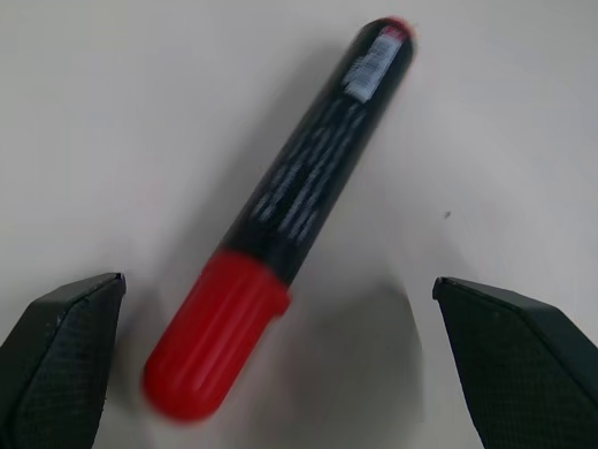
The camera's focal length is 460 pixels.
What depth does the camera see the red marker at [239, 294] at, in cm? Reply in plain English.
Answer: In camera coordinates, the red marker at [239, 294] has a depth of 9 cm.
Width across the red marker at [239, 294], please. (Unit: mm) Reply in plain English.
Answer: The width of the red marker at [239, 294] is 17 mm.
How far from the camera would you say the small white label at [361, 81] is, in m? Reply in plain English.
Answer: From the lens, the small white label at [361, 81] is about 0.11 m away.
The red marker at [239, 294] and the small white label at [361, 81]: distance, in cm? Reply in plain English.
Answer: The straight-line distance between the red marker at [239, 294] and the small white label at [361, 81] is 6 cm.
